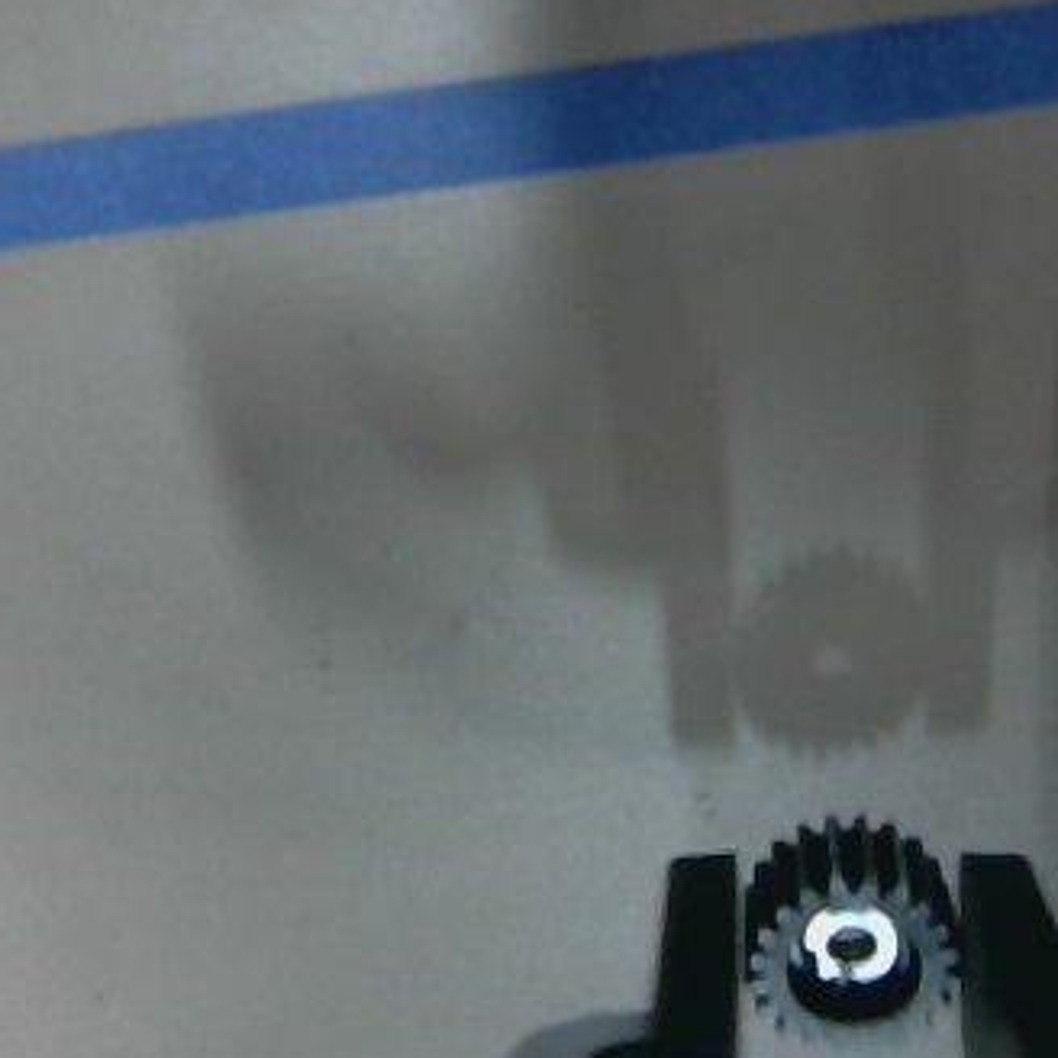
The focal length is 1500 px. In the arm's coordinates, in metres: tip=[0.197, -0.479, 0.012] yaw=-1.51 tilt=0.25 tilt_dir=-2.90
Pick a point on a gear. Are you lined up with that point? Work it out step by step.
Gear: at (846, 908)
Spot straight below the gripper: (847, 948)
Error right in the image ≈ -0.001 m
Error up in the image ≈ 0.008 m
Image right, in the arm's axes = (cos(yaw), sin(yaw)) = (cos(-1.51), sin(-1.51)) = (0.061, -0.998)
Image up, in the arm's axes = (-sin(yaw), cos(yaw)) = (0.998, 0.061)
Move = error right × image right + error up × image up = -0.001 × (0.061, -0.998) + 0.008 × (0.998, 0.061) = (0.008, 0.001) m
New position = tip + move = (0.197, -0.479) + (0.008, 0.001) = (0.205, -0.478) m
Length of the move = √(0.008² + 0.001²) = 0.008 m
Lined up (within 0.02 m)? 0.008 < 0.02, so yes
